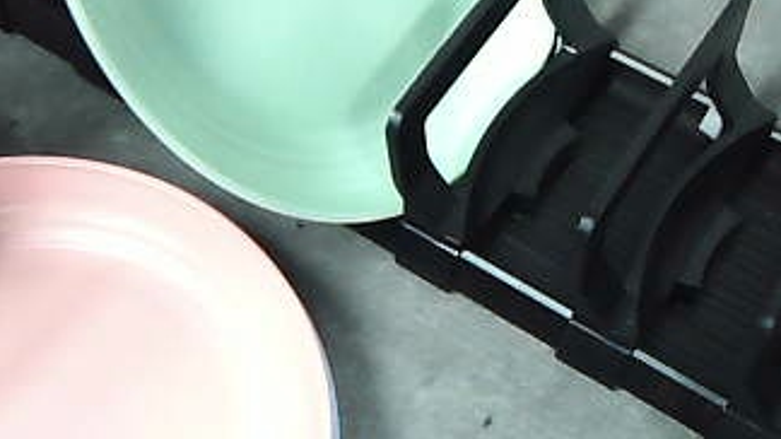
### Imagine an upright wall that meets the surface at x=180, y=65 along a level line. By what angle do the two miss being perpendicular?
57 degrees

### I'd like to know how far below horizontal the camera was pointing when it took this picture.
60 degrees

